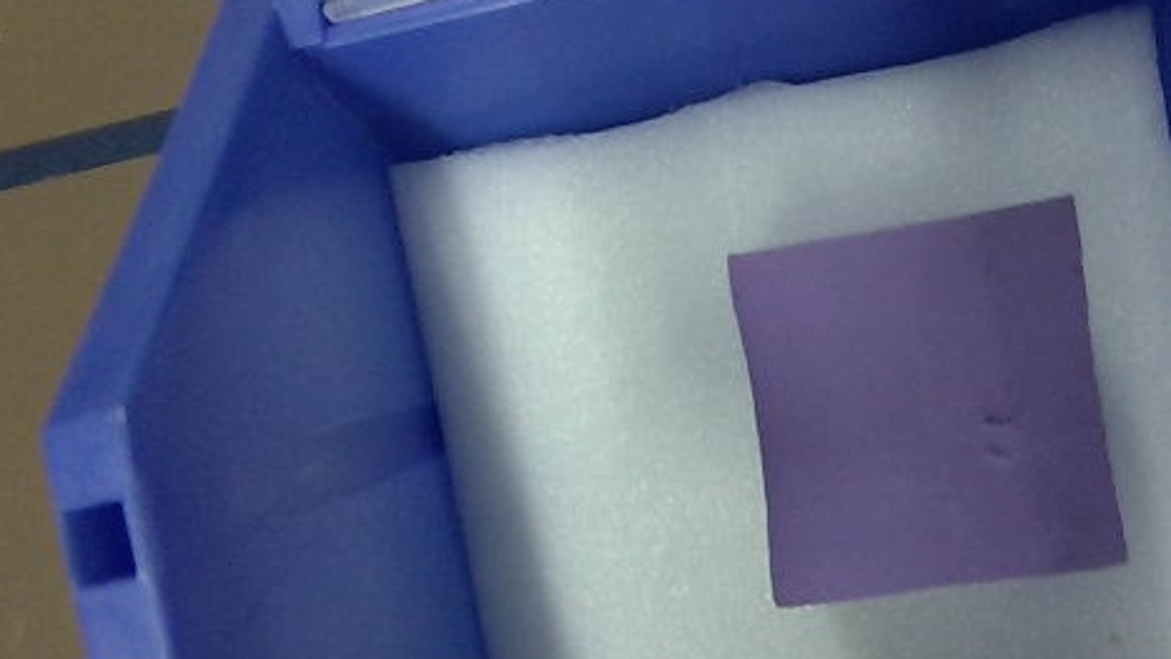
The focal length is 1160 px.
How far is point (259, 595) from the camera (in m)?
0.173
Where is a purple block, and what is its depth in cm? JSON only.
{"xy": [918, 359], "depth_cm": 19.1}
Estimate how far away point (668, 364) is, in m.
0.253
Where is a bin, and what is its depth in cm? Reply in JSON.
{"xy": [244, 437], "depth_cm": 17.8}
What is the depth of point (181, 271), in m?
0.171
